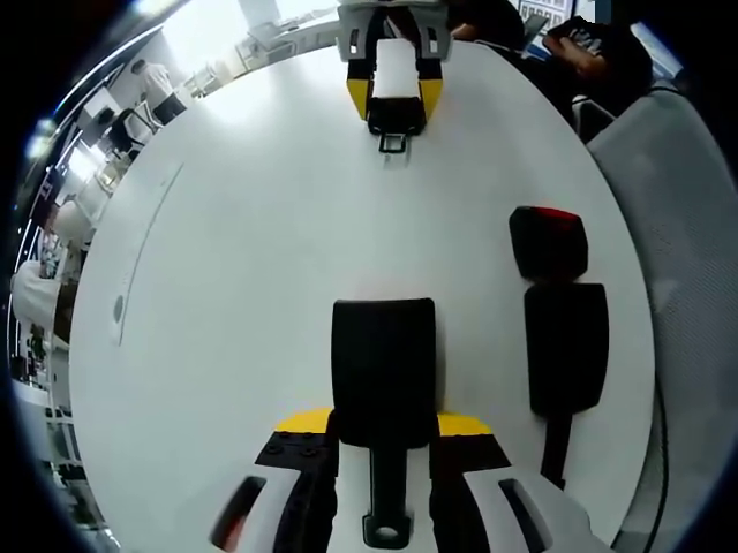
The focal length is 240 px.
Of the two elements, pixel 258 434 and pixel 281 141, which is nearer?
pixel 258 434

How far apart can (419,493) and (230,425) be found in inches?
5.13

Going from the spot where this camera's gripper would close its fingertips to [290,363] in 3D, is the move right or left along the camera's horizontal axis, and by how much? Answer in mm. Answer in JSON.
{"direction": "left", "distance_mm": 58}

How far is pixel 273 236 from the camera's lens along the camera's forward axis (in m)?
0.165

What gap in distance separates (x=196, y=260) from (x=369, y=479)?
0.713 feet

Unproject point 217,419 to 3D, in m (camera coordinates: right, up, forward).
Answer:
(-0.116, -0.090, 0.129)

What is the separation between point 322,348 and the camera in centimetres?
13.7

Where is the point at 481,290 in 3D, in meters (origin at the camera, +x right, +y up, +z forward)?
(0.060, 0.002, 0.136)

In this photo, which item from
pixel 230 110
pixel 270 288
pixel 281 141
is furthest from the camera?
pixel 230 110

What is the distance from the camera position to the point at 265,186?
184 mm

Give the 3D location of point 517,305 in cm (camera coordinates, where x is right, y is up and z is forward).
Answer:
(8.3, -0.7, 13.0)

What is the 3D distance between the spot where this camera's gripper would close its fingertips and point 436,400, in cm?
2.8

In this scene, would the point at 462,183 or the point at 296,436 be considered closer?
the point at 296,436

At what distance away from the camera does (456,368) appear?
125 mm

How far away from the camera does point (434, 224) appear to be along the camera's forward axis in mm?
152

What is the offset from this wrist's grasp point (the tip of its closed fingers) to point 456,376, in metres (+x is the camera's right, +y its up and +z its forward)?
(0.038, 0.014, 0.008)

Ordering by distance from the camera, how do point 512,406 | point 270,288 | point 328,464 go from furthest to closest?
point 270,288 > point 512,406 > point 328,464

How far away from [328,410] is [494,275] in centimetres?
11.9

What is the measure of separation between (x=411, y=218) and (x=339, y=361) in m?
0.103

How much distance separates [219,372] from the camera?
139 millimetres

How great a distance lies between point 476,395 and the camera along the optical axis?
119 millimetres

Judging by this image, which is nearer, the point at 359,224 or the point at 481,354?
the point at 481,354

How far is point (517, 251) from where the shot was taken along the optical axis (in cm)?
13.5

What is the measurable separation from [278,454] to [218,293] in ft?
0.465

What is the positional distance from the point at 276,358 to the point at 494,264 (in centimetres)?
14.8

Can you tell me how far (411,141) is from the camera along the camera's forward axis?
18.0cm

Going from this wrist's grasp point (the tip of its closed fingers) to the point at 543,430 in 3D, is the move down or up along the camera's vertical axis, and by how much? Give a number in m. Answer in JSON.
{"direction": "down", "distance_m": 0.024}
